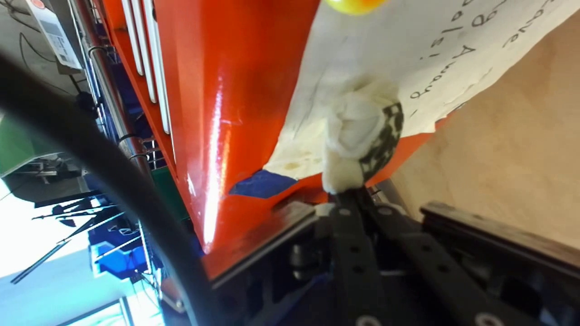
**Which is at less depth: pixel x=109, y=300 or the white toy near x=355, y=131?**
The white toy near x=355, y=131, by the look of it.

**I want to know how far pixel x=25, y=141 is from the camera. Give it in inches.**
Depth: 43.8 inches.

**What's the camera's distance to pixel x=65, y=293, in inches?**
It's 92.4 inches away.

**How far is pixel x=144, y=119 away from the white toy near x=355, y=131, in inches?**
Best guess: 18.6 inches.

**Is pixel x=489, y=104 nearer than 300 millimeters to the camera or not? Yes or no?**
no

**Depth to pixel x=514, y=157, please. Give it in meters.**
It's 0.356 meters away.

